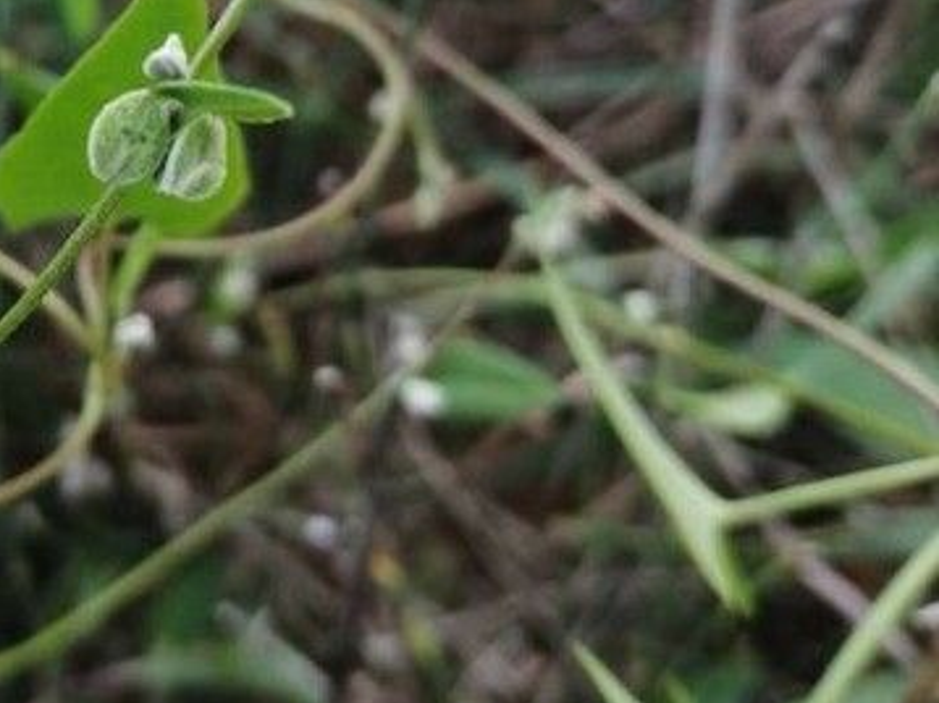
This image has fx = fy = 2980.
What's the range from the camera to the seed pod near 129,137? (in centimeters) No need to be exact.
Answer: The depth is 13 cm.
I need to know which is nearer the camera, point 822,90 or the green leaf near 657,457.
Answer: That's the green leaf near 657,457.
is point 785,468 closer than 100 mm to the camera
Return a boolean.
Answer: false
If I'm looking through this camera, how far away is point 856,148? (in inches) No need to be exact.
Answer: 9 in.
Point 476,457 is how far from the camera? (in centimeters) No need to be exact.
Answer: Around 21 cm.
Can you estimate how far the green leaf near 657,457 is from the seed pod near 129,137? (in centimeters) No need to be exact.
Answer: Estimated: 4 cm.
